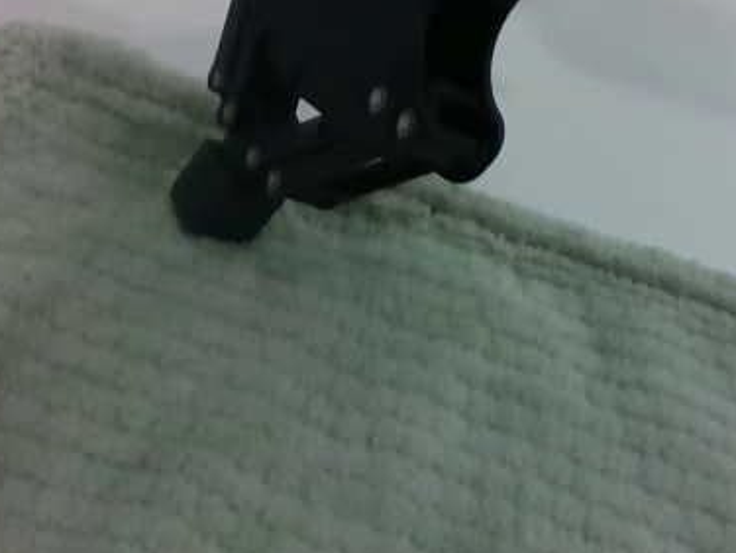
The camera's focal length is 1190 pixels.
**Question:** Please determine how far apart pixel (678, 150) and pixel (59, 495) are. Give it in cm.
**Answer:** Approximately 20.7 cm.

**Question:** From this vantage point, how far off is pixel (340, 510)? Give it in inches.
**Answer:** Its depth is about 9.2 in.

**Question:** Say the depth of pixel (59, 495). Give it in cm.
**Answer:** Close to 22.4 cm.

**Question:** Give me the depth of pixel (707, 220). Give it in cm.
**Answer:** Around 32.7 cm.

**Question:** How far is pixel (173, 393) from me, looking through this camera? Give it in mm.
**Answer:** Maybe 246 mm.

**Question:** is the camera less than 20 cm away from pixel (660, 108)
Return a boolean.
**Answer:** False

